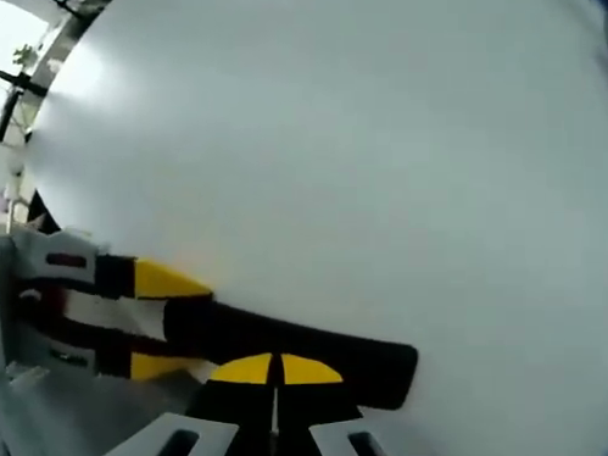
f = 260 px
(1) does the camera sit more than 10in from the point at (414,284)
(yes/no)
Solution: No.
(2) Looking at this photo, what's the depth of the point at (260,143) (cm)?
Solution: 15.7cm.
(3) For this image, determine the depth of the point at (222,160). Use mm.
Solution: 162mm.
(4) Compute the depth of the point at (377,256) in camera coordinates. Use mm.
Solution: 131mm.
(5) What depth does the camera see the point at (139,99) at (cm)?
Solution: 20.1cm.
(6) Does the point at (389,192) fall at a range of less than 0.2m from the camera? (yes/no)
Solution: Yes.
